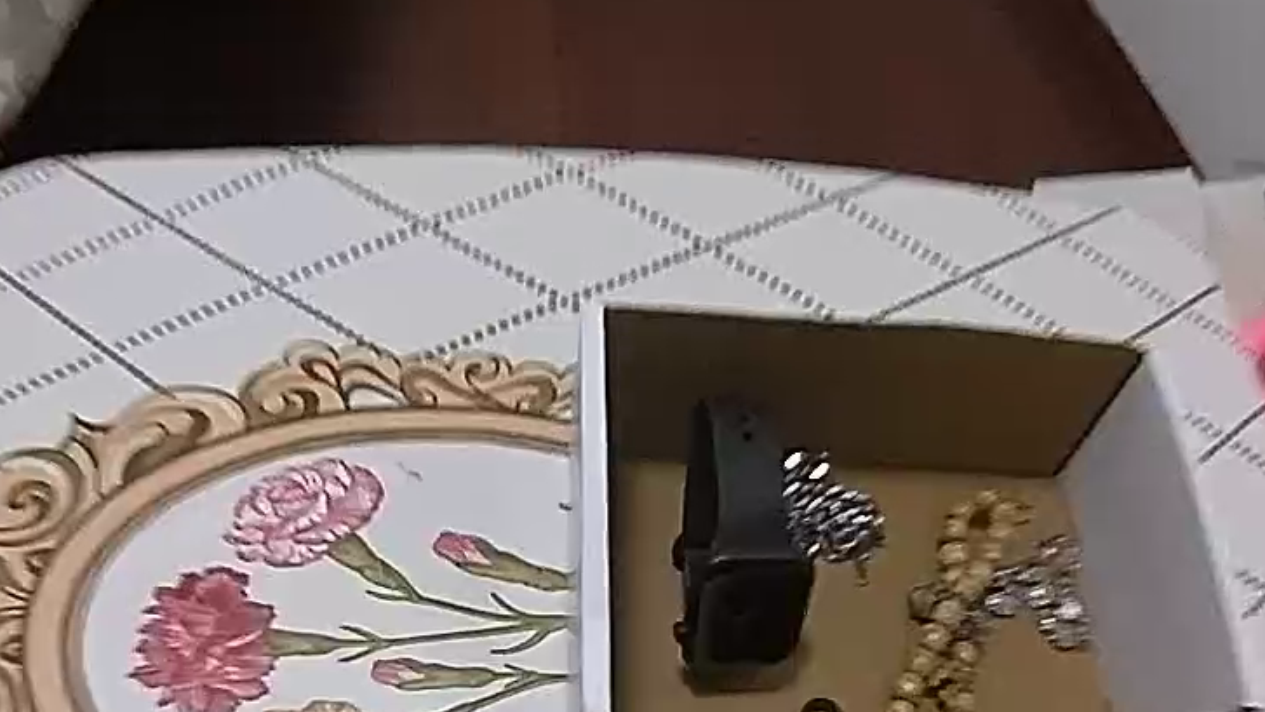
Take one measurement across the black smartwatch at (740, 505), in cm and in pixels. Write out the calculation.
Real span ~ 7.3 cm
Opposite edges: (736, 400), (747, 670)
Span in the image = sqrt((747 - 736)**2 + (670 - 400)**2) = 270 px
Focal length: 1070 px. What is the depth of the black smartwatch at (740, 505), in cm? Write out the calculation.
Depth = focal length * real span / span in the image = 1070 * 7.3 / 270 = 28.9 cm
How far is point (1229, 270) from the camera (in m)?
0.717
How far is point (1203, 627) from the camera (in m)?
0.243
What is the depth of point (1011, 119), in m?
1.134
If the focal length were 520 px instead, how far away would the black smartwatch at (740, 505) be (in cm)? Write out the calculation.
Depth = focal length * real span / span in the image = 520 * 7.3 / 270 = 14.1 cm
